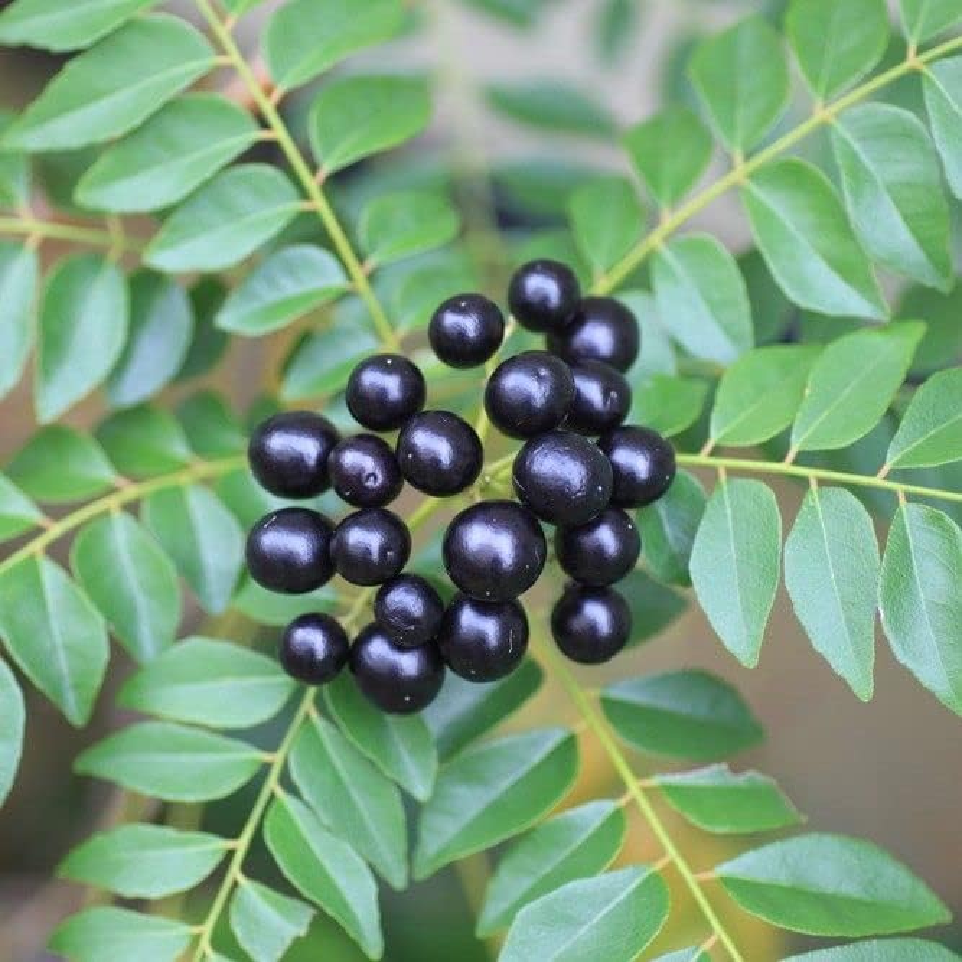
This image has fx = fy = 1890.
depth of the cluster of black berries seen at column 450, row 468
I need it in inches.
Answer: That's 8.6 inches.
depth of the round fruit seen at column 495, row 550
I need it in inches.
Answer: That's 8.4 inches.
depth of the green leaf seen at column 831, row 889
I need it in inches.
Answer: That's 8.9 inches.
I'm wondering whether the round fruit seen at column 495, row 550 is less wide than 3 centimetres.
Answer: Yes.
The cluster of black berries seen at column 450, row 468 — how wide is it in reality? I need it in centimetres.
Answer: roughly 4.6 centimetres
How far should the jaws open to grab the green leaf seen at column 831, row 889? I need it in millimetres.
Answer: Best guess: 12 millimetres.
